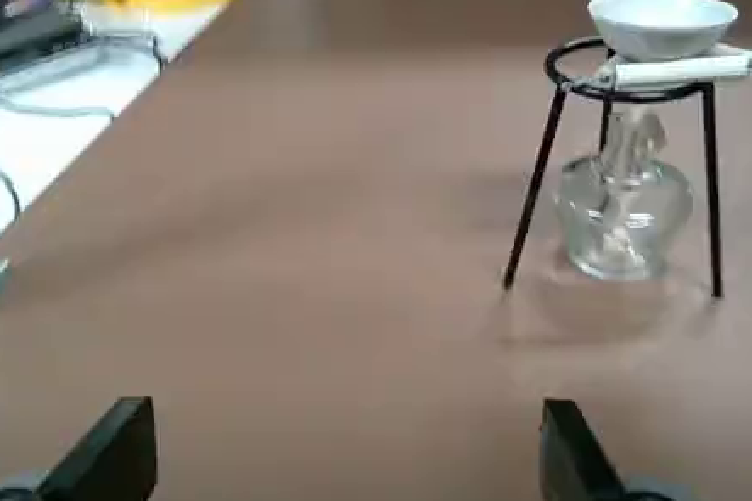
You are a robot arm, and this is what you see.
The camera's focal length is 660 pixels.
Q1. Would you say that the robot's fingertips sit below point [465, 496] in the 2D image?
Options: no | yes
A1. no

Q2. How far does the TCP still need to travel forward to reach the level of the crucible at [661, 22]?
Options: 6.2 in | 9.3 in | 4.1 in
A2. 6.2 in

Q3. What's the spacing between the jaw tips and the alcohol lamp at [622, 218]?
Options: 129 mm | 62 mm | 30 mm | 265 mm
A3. 265 mm

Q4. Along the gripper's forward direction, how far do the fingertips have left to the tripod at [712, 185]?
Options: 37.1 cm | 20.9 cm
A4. 20.9 cm

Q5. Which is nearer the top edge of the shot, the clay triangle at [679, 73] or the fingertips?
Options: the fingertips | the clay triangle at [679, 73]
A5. the clay triangle at [679, 73]

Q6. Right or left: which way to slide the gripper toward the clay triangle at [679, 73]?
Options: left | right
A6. right

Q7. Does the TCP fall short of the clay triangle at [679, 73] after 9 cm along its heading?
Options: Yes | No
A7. Yes

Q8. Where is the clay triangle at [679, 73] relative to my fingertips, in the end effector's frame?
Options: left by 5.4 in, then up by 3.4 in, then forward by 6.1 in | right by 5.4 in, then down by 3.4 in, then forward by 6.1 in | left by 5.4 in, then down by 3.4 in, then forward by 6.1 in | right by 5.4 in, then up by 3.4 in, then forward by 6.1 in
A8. right by 5.4 in, then up by 3.4 in, then forward by 6.1 in

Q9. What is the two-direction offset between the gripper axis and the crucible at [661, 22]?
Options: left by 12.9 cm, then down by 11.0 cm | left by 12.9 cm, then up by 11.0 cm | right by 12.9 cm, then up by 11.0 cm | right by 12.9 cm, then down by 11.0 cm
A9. right by 12.9 cm, then up by 11.0 cm

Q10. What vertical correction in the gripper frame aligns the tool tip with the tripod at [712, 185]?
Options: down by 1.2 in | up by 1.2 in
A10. up by 1.2 in

